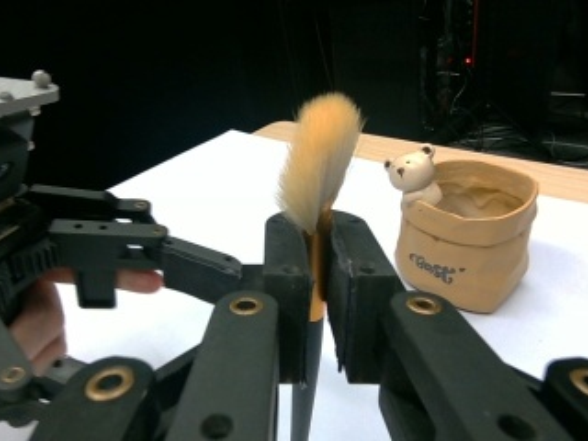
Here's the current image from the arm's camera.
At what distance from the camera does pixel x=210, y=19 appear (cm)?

132.2

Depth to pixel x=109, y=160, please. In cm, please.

117.7

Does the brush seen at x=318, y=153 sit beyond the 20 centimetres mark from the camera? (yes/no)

no

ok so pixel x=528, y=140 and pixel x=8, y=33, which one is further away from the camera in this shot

pixel x=528, y=140

